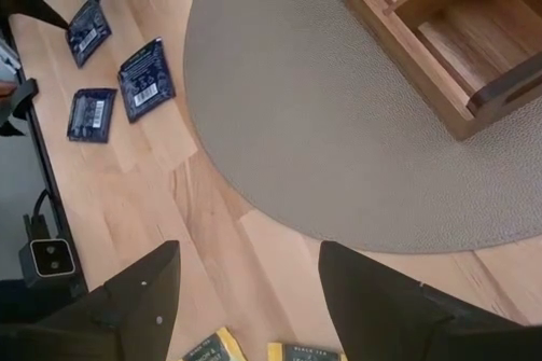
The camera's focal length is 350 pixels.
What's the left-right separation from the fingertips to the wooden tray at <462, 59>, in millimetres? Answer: 145 millimetres right, approximately.
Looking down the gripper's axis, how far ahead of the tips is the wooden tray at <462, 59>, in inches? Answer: About 5.7 inches.
